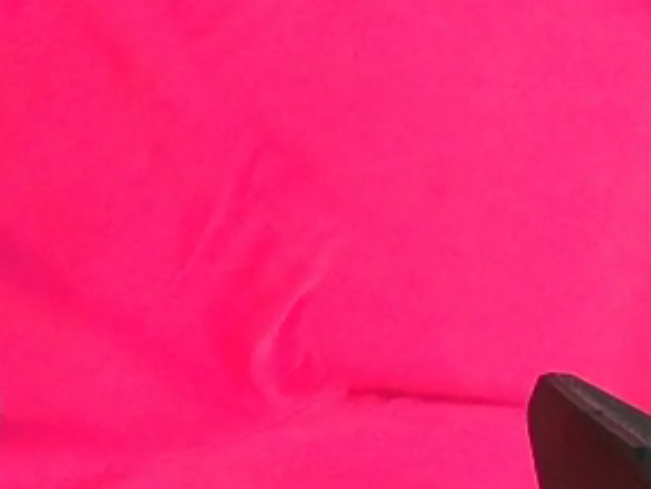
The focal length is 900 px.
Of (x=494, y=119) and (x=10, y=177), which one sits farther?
(x=494, y=119)

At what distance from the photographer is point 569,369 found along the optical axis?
0.429 meters

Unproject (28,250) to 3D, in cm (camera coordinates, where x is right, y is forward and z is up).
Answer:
(-9.0, 26.7, -0.2)

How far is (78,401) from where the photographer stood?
0.913 ft

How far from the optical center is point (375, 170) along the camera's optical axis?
352 mm

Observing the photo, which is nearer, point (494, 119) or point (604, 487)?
point (604, 487)

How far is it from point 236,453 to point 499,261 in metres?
0.150

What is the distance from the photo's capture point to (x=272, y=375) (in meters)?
0.324

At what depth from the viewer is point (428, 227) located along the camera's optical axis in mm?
371

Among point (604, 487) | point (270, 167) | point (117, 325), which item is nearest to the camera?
point (604, 487)

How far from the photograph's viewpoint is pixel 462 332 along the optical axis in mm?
385

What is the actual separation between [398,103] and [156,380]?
14.5 cm

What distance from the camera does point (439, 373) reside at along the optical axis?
377 millimetres

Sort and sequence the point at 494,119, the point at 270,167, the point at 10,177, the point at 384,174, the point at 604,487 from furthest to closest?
1. the point at 494,119
2. the point at 384,174
3. the point at 270,167
4. the point at 10,177
5. the point at 604,487

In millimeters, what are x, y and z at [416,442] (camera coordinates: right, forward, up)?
(37, 369, -82)

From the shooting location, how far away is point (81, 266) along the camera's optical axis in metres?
0.278

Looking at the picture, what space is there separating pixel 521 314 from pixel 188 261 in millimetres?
173

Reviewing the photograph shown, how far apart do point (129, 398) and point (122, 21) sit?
12.0cm

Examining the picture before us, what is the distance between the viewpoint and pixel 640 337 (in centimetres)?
46.2

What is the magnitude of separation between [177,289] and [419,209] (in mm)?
115

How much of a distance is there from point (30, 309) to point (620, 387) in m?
0.307

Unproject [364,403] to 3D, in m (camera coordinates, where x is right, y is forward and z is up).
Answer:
(0.015, 0.352, -0.063)

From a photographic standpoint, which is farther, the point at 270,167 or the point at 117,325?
the point at 270,167
